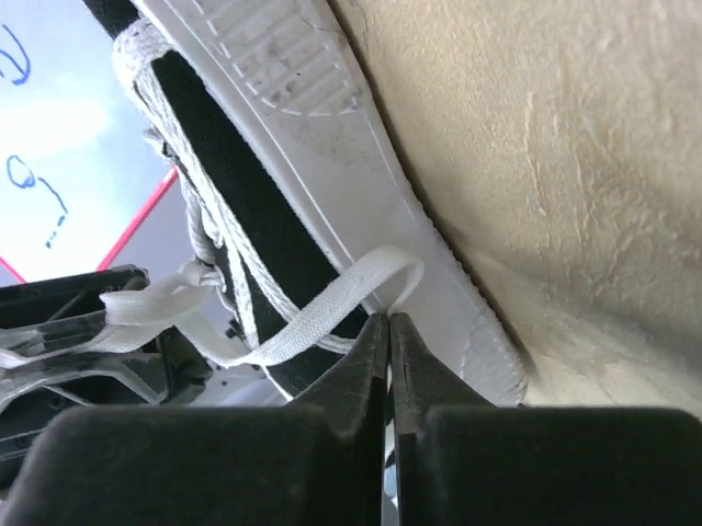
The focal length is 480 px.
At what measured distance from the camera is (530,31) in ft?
0.210

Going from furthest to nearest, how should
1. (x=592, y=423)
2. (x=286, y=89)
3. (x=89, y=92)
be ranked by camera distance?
(x=89, y=92) → (x=286, y=89) → (x=592, y=423)

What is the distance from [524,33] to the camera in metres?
0.065

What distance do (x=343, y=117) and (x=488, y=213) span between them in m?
0.044

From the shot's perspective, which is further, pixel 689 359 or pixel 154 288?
pixel 154 288

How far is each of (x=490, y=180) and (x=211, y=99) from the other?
69mm

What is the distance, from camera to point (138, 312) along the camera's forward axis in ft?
0.488

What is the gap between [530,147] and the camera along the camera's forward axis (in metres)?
0.083

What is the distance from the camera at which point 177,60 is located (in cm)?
11.5

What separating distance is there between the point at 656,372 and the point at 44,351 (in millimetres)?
163

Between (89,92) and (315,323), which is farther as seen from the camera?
(89,92)

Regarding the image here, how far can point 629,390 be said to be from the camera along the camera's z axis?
121 mm

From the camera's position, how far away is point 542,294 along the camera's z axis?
125mm

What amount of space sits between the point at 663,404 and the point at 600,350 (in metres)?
0.019

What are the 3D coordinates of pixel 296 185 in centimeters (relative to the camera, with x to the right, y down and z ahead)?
(-1.3, -1.9, 12.1)

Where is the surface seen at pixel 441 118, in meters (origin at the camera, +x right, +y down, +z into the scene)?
(0.020, -0.032, 0.104)

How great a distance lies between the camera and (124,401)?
0.209 m
